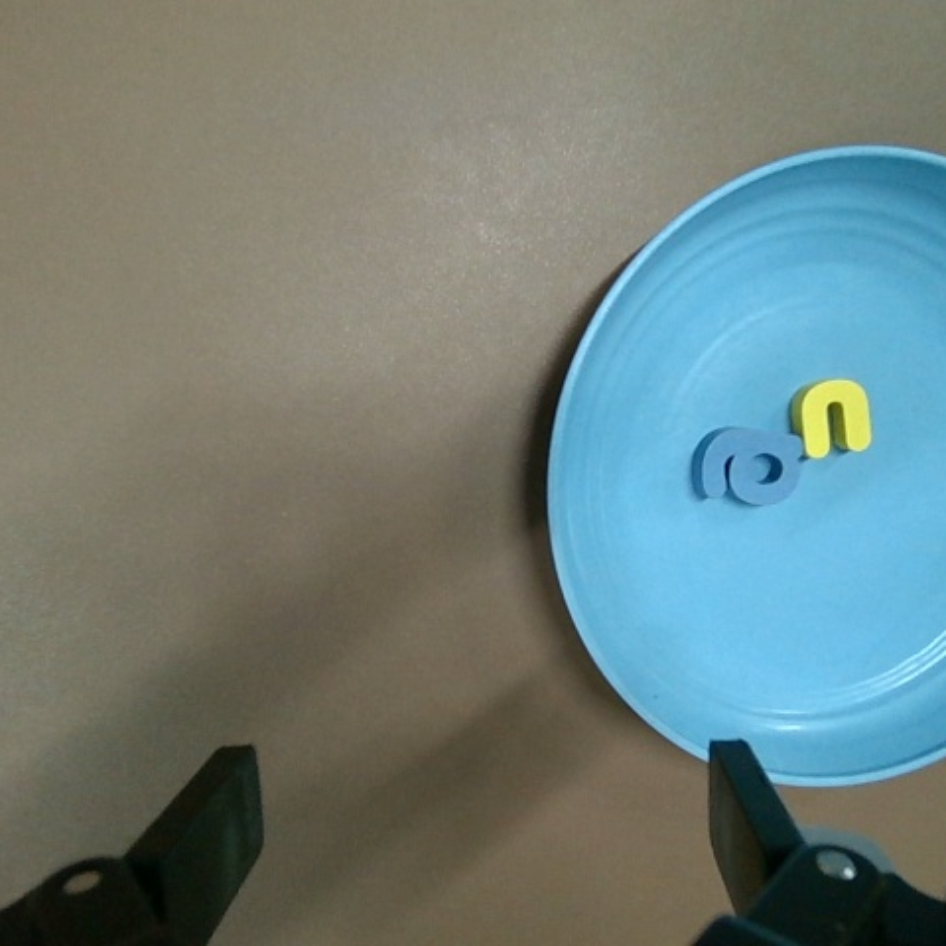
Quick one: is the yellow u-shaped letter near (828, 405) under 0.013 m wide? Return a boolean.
false
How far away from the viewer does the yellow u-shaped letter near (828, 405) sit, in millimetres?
~247 mm
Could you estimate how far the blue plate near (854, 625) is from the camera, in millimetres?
~260 mm
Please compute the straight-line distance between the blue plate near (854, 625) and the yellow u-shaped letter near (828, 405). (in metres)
~0.077 m
